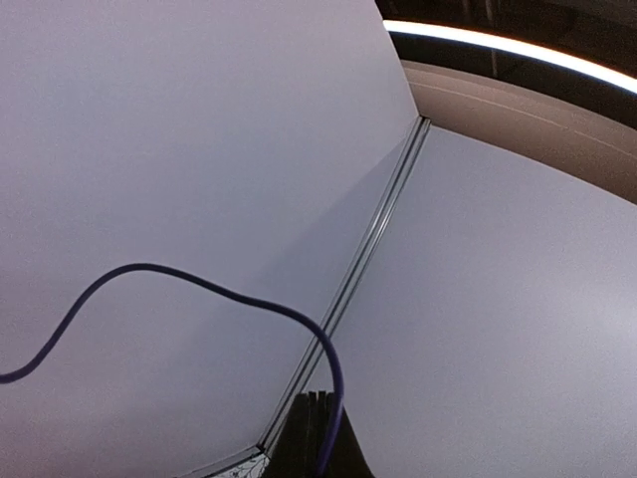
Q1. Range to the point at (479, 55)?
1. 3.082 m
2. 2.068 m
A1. 2.

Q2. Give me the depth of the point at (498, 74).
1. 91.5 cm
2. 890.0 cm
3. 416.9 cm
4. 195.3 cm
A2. 4.

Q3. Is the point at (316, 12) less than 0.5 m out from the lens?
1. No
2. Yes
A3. 2.

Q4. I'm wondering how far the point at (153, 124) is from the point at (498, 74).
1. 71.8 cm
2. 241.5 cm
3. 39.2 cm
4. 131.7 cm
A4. 2.

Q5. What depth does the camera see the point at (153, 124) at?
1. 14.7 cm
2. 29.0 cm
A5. 2.

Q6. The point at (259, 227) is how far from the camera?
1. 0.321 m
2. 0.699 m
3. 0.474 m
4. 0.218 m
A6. 3.

